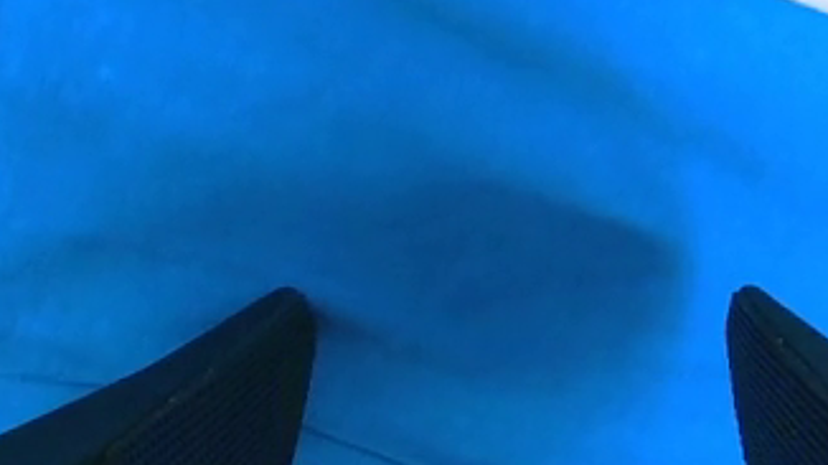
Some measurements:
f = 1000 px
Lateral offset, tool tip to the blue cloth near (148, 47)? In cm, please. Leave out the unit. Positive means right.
-4.9
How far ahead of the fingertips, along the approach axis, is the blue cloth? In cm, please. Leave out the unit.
1.8
